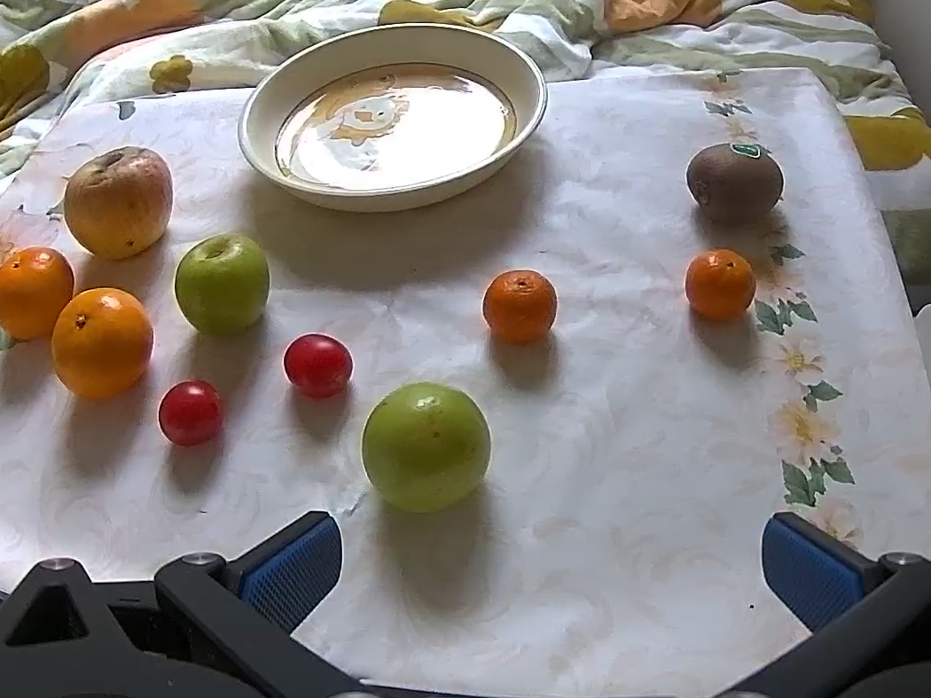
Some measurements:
Reading the picture as a north-up map, is the kiwi near [737, 183] further north than the green apple near [426, 443]? Answer: Yes.
Were the wrist camera rolled upside down about its lens axis, would the kiwi near [737, 183] show up to the right or left of the green apple near [426, 443]? Answer: Left.
If the image were rotated 180 degrees, which side of the green apple near [426, 443] would the kiwi near [737, 183] be on, right or left? Answer: Left.
Would the kiwi near [737, 183] have a smaller row number than the green apple near [426, 443] in an image array where row 0 is the top? Answer: Yes.
